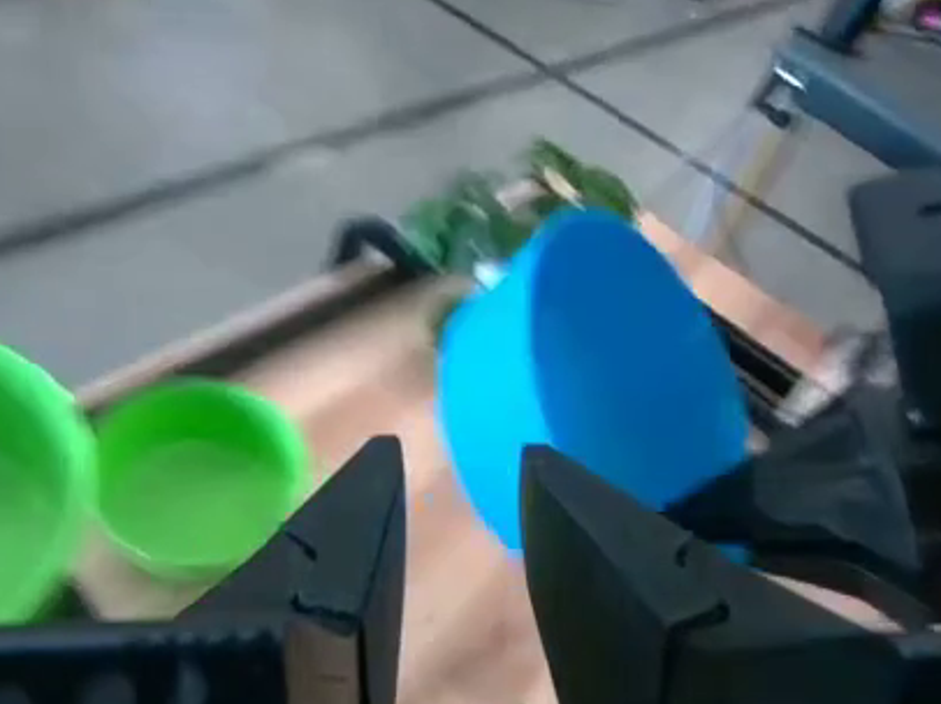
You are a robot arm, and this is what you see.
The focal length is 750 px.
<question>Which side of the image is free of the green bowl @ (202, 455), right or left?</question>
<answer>Right.</answer>
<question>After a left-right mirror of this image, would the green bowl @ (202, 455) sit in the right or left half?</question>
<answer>Right.</answer>
